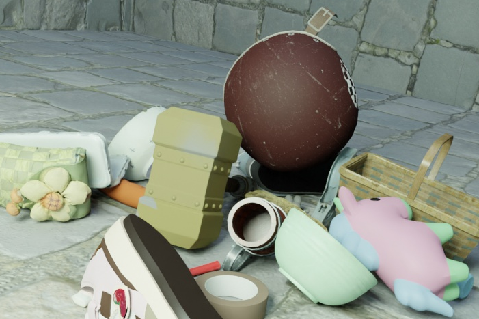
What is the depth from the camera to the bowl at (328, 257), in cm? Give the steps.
Edge pixels: (282, 222), (360, 296)
Physical size across the view: about 14.1 cm
Size in the image = sqrt((360 - 282)^2 + (296 - 222)^2) = 108 px
Focal length: about 630 px
Depth = focal length * physical size / size in the image = 630 * 14.1 / 108 = 82.2 cm
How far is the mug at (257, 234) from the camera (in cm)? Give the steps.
Edge pixels: (243, 198), (243, 267)
Physical size across the view: about 9.7 cm
Size in the image = 267 - 198 = 69 px
Depth = focal length * physical size / size in the image = 630 * 9.7 / 69 = 88.6 cm
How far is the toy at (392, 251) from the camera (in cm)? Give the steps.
Edge pixels: (333, 218), (471, 290)
Physical size across the view: about 21.7 cm
Size in the image = sqrt((471 - 333)^2 + (290 - 218)^2) = 156 px
Depth = focal length * physical size / size in the image = 630 * 21.7 / 156 = 87.6 cm
